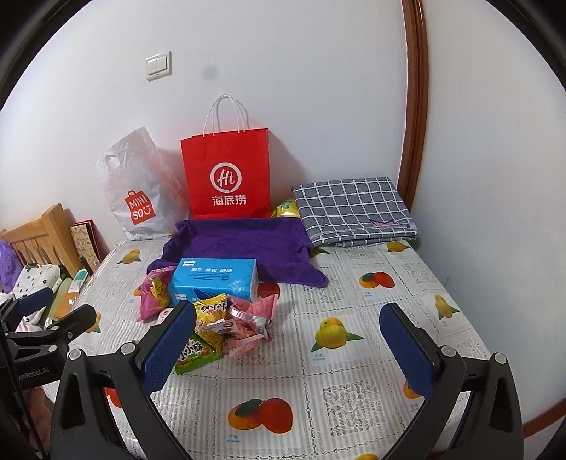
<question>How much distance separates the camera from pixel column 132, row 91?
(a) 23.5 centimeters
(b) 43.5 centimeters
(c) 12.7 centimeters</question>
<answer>b</answer>
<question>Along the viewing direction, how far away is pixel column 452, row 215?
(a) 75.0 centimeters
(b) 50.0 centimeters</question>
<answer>b</answer>
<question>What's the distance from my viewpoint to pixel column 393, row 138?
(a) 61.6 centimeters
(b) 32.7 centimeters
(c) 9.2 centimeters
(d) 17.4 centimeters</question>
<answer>a</answer>
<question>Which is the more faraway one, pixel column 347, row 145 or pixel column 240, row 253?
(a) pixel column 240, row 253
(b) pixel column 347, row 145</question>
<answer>b</answer>
